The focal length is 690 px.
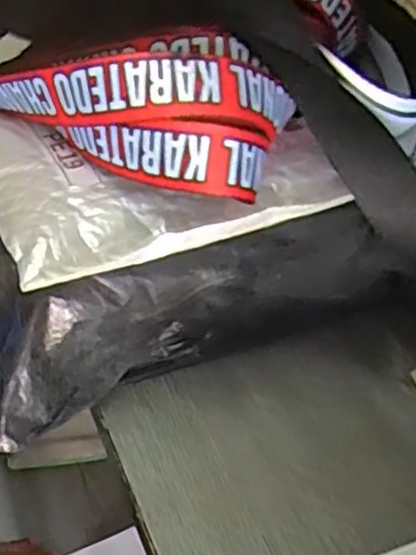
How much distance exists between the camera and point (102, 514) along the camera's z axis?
0.59m

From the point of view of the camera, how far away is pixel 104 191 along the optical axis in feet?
0.92

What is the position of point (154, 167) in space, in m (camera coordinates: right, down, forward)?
(-0.021, -0.042, 0.266)

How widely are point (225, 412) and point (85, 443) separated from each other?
283 mm

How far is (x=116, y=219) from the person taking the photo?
0.28 m

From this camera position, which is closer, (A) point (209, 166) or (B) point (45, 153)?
(A) point (209, 166)

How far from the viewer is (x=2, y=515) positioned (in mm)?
590

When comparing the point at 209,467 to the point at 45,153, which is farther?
the point at 209,467

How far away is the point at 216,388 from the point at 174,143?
0.15m

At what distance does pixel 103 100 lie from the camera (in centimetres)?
26.2

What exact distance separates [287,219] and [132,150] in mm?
82

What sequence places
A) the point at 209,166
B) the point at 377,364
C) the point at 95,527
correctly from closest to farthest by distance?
the point at 209,166, the point at 377,364, the point at 95,527

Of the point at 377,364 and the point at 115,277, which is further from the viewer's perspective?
the point at 377,364

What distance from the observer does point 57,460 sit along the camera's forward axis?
1.971 feet

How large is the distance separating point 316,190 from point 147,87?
97 mm

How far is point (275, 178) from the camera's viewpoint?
0.998ft

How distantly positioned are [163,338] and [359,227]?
0.11 meters

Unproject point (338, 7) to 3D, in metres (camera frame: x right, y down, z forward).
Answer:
(0.063, -0.132, 0.355)

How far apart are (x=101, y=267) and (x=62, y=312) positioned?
0.096 feet

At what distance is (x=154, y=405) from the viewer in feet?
1.13

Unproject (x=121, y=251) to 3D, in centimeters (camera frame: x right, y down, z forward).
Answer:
(-3.4, -1.0, 27.3)

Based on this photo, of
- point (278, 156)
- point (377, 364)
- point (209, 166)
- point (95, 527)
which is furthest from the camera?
point (95, 527)

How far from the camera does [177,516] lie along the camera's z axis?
0.30 m
